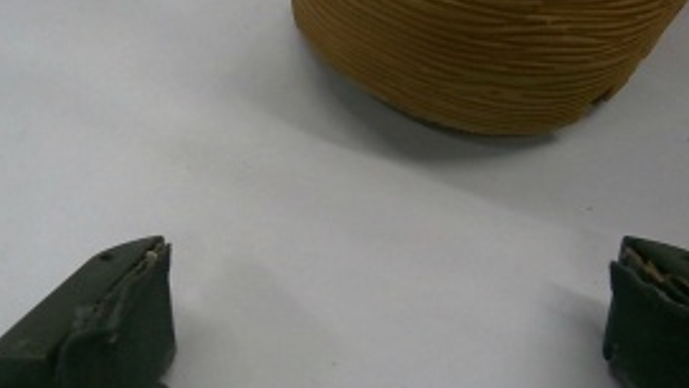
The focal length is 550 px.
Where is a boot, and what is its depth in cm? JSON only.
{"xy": [502, 19], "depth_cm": 9.4}
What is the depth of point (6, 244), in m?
0.113
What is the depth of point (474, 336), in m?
0.104
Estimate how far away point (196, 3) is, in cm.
14.8
